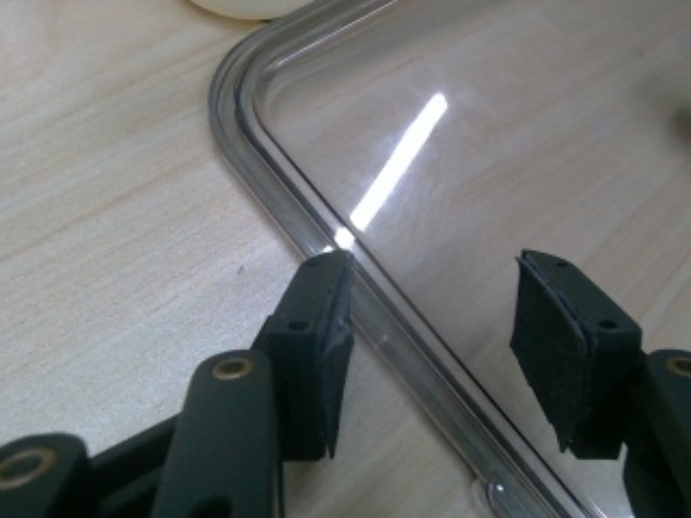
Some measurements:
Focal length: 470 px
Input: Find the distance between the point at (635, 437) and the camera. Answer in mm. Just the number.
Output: 63
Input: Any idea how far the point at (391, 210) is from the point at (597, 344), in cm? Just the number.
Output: 7.3
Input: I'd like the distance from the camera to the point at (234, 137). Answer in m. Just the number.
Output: 0.129
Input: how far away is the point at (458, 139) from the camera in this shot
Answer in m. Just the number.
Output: 0.143
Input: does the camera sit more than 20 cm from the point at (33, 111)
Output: Nope.
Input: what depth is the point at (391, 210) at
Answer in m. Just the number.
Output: 0.129
